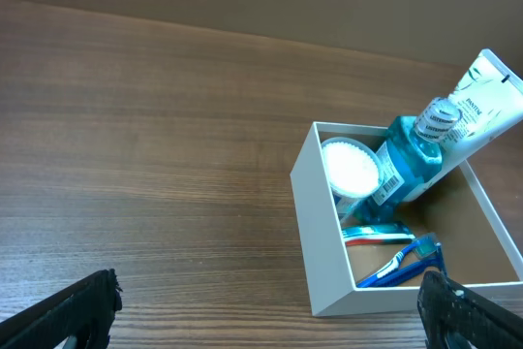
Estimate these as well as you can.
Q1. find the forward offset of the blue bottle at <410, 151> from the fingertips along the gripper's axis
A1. Something like 22.7 centimetres.

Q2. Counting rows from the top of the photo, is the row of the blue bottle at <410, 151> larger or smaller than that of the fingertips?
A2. The row number is smaller for the blue bottle at <410, 151>.

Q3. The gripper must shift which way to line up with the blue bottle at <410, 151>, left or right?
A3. Hmm, right.

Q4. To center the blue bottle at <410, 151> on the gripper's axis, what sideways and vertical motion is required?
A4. It's 14.4 centimetres to the right and 4.6 centimetres down.

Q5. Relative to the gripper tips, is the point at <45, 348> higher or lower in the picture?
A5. The point at <45, 348> is lower in the picture.

